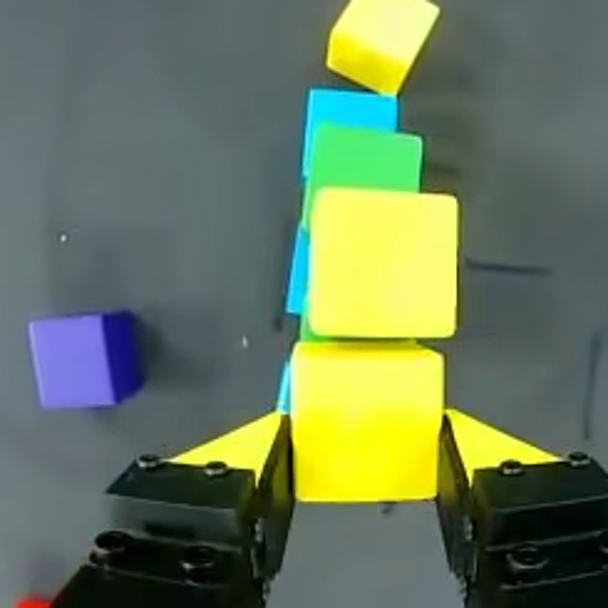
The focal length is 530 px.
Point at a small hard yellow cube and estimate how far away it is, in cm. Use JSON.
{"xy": [363, 395], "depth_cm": 10.1}
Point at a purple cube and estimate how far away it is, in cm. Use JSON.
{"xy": [83, 356], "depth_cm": 14.6}
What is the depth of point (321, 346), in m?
0.11
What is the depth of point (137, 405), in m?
0.17
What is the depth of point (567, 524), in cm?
6.4
